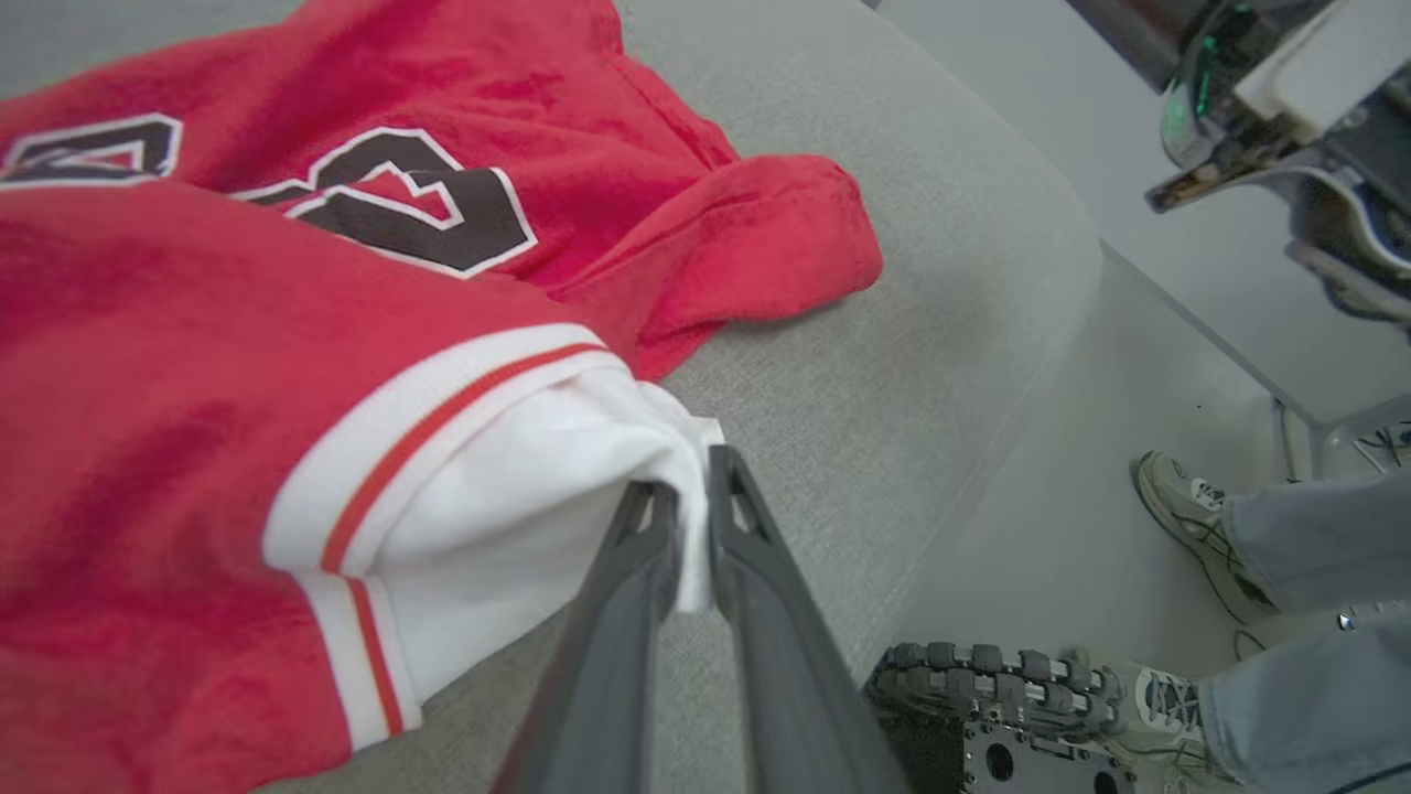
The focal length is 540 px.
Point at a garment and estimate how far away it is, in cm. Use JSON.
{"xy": [1301, 533], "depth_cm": 65.5}
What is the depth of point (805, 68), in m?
0.359
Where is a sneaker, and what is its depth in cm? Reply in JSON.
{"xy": [1183, 500], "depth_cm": 77.4}
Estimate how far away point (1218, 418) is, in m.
0.994
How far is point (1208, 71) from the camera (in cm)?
13.9
